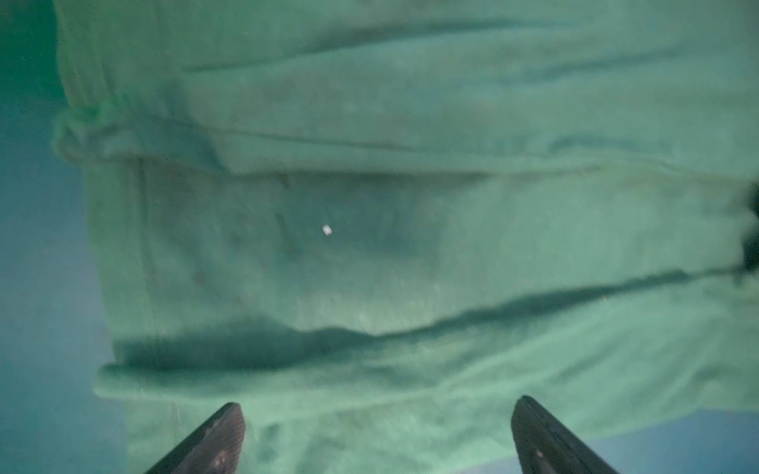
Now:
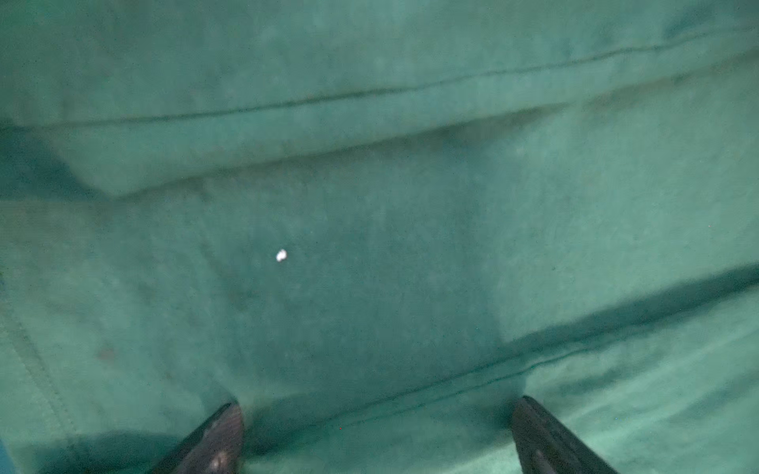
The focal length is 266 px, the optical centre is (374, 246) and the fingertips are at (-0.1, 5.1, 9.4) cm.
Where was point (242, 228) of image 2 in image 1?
[305, 208]
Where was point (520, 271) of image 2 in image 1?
[466, 266]
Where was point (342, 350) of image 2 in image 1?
[351, 299]
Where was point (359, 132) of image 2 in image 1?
[389, 167]
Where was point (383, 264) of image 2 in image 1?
[386, 247]
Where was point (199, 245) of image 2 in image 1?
[276, 215]
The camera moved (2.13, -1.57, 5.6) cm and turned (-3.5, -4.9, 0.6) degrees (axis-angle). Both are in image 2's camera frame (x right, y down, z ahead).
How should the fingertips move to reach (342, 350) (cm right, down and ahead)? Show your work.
In image 1: (351, 299)
Lens distortion: small
Without the rotation = (351, 299) rotated by (3.5, 4.9, -0.6) degrees = (374, 282)
Shift in y = 282 - 350 = -68 px
Pixels from centre = 282 - 246 = 36 px
Depth = (focal length * move down - pixels from centre * move ahead) / shift = (266 * (-1.57) - 36 * 5.6) / (-68) = (-417.62 - 201.6) / (-68) = -619.22 / (-68) = 9.1 cm
Right of the camera: about -1.1 cm
Down from the camera: about 3.3 cm
From the fingertips = (right, down, depth) - fingertips = (-1.1, 3.3, 9.1) - (-0.1, 5.1, 9.4) = (-1.0, -1.8, -0.3) cm
Between the fingers? maybe
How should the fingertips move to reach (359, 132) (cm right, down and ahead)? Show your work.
In image 1: (389, 167)
Lens distortion: small
Without the rotation = (389, 167) rotated by (3.5, 4.9, -0.6) degrees = (412, 148)
Shift in x = 412 - 359 = 53 px
Pixels from centre = 412 - 374 = 38 px
Depth = (focal length * move right - pixels from centre * move ahead) / shift = (266 * 2.13 - 38 * 5.6) / 53 = (566.58 - 212.8) / 53 = 353.78 / 53 = 6.7 cm
Right of the camera: about -0.4 cm
Down from the camera: about -2.7 cm
From the fingertips = (right, down, depth) - fingertips = (-0.4, -2.7, 6.7) - (-0.1, 5.1, 9.4) = (-0.3, -7.8, -2.7) cm
Between the fingers? no
